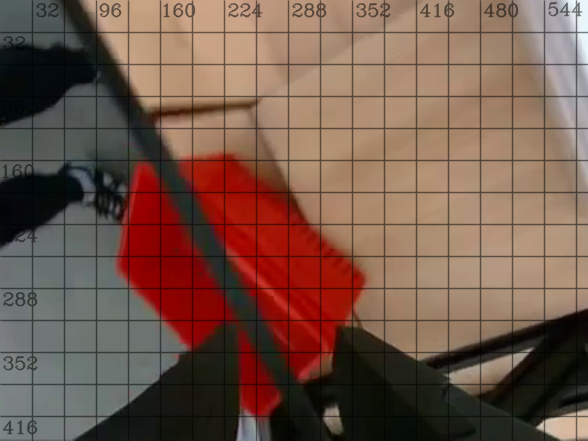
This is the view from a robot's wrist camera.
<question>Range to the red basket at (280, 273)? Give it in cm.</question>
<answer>Roughly 26 centimetres.</answer>
